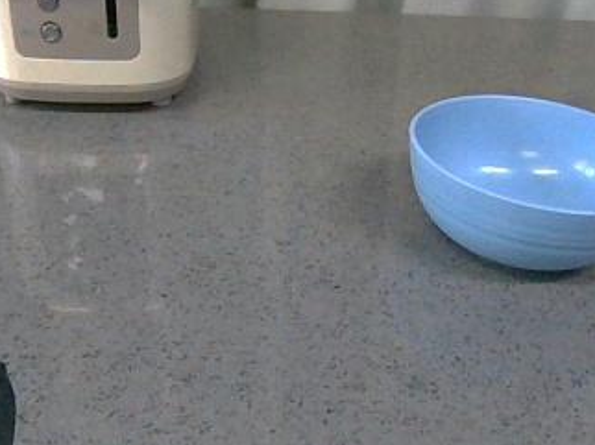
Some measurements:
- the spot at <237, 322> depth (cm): 34.2
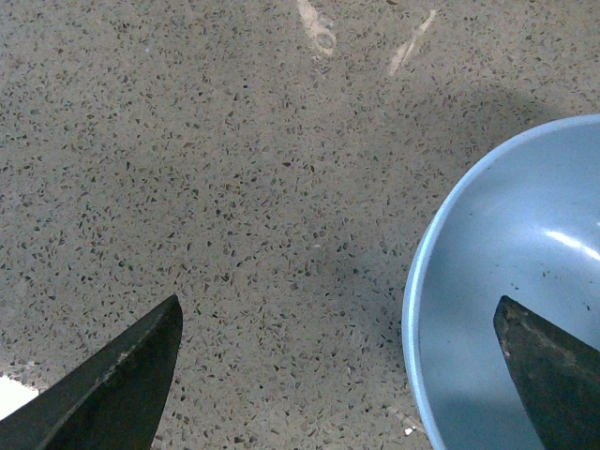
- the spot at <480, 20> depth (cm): 19.0
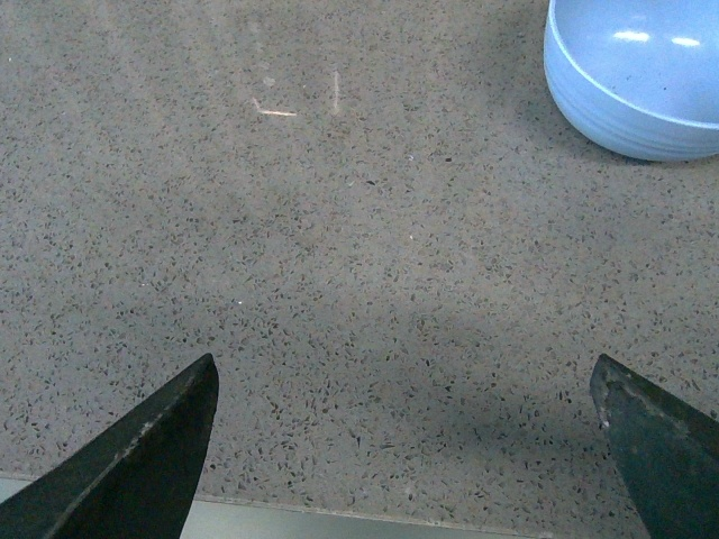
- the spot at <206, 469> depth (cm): 19.5
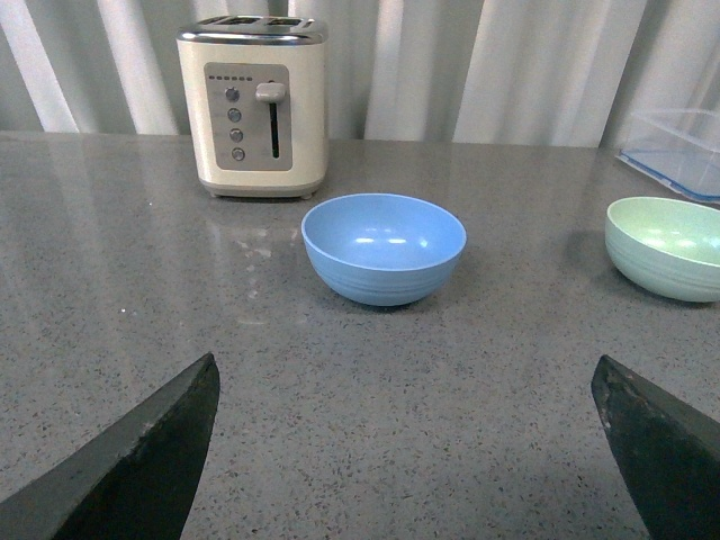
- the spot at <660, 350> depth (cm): 33.7
